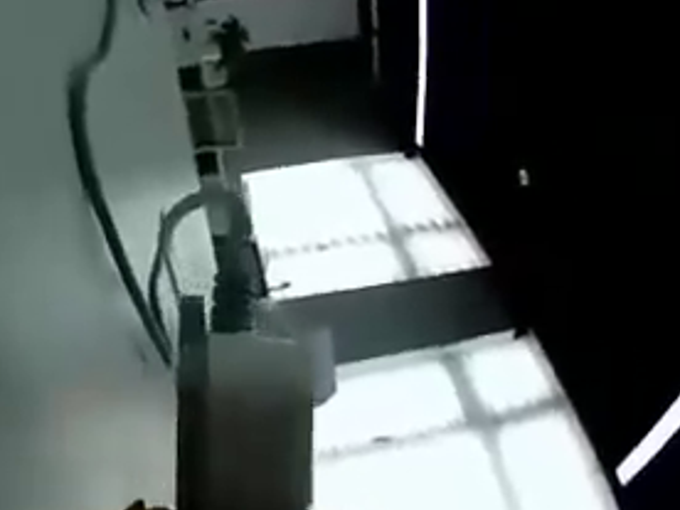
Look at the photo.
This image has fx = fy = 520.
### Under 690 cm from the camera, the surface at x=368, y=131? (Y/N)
Y

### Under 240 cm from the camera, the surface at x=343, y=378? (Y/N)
N

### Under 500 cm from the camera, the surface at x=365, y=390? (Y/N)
Y

